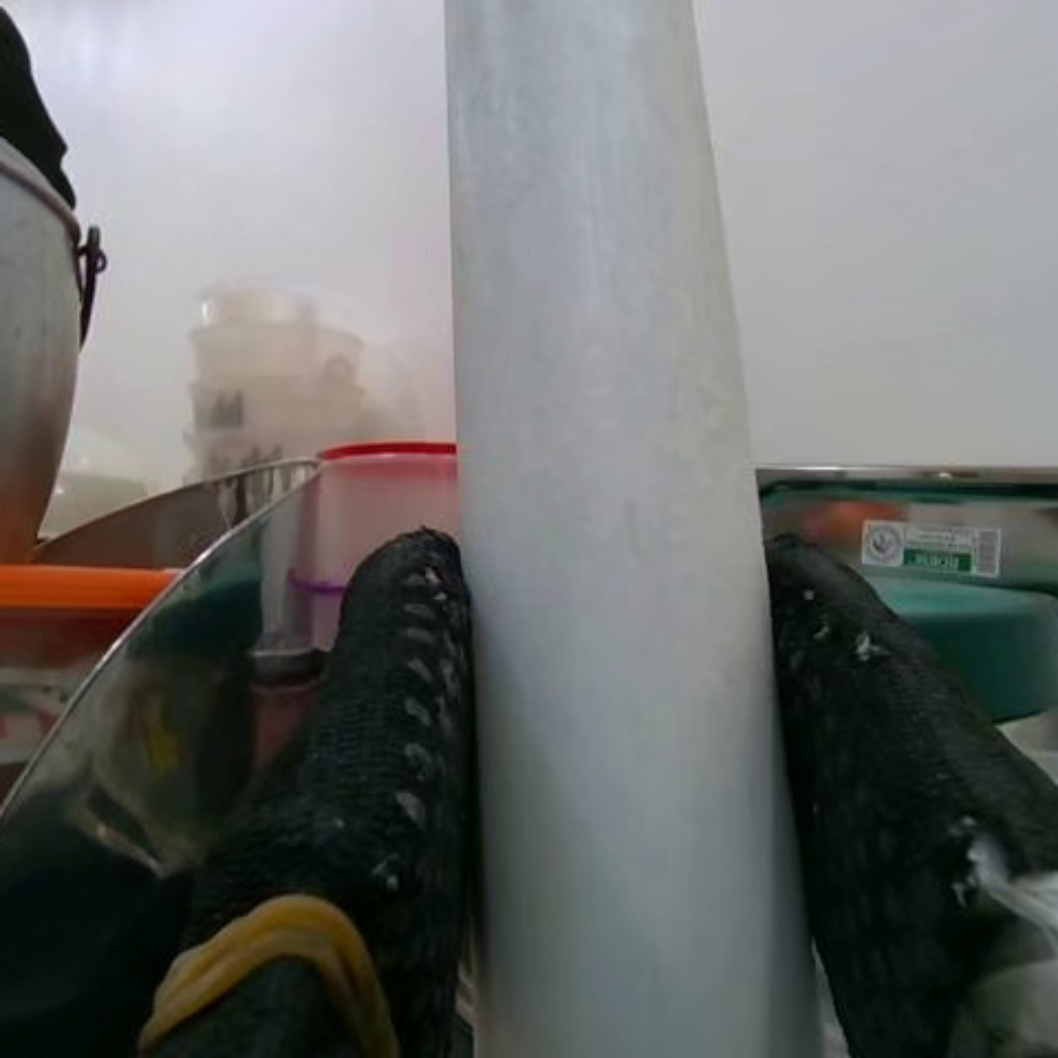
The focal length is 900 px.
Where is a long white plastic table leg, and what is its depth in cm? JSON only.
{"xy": [600, 439], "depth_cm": 8.3}
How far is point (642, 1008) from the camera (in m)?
0.070
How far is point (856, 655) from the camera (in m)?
0.071
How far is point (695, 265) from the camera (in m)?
0.089
